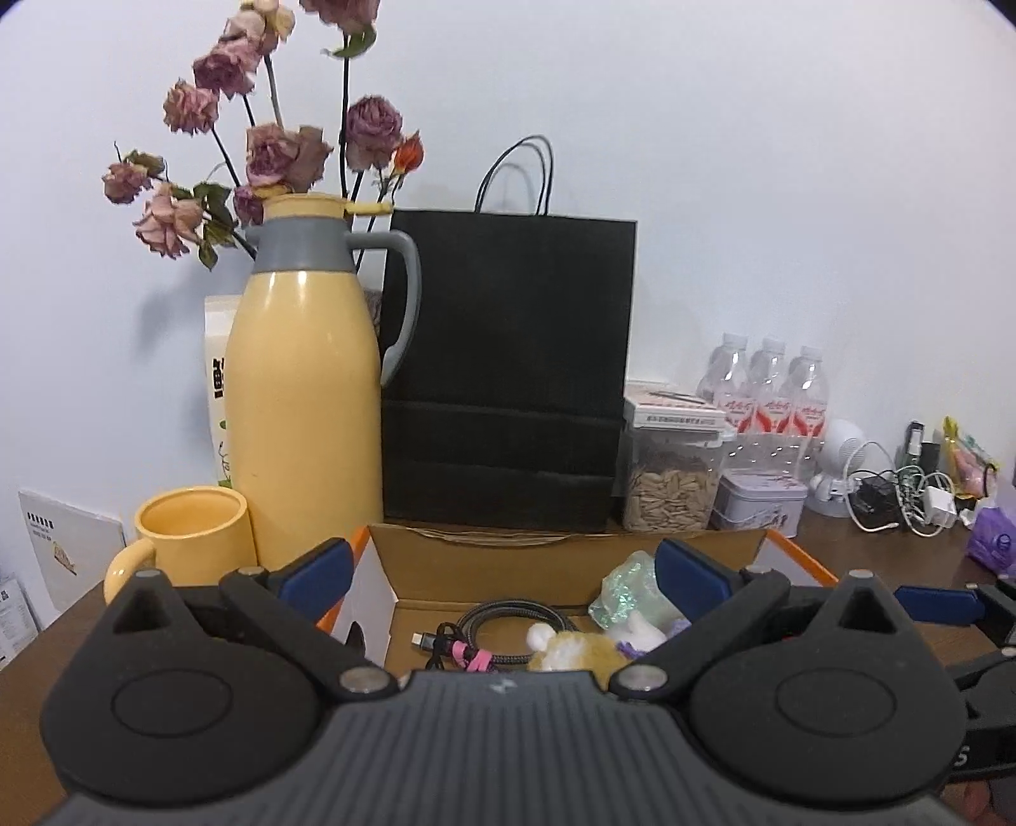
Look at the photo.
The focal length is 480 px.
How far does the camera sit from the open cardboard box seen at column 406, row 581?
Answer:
33.6 centimeters
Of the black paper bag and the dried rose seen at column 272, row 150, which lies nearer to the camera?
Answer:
the dried rose
